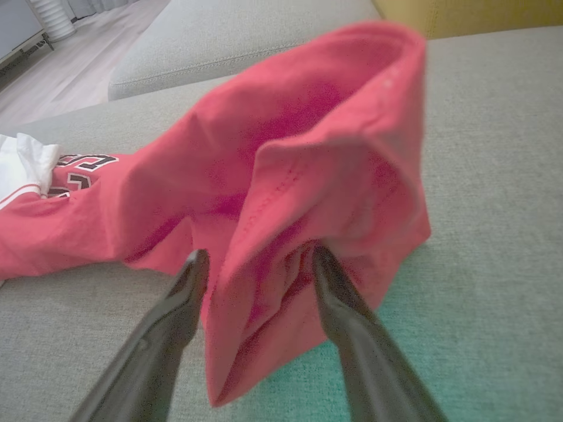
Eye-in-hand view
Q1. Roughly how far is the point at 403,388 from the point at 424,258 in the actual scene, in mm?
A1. My estimate is 106 millimeters.

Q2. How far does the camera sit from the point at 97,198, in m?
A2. Roughly 0.148 meters.

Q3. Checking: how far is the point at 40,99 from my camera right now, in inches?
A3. The camera is 64.4 inches from the point at 40,99.

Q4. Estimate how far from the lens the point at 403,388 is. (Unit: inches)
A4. 2.4 inches from the camera.

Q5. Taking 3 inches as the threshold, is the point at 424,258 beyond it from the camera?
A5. yep

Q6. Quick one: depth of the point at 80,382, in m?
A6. The camera is 0.139 meters from the point at 80,382.

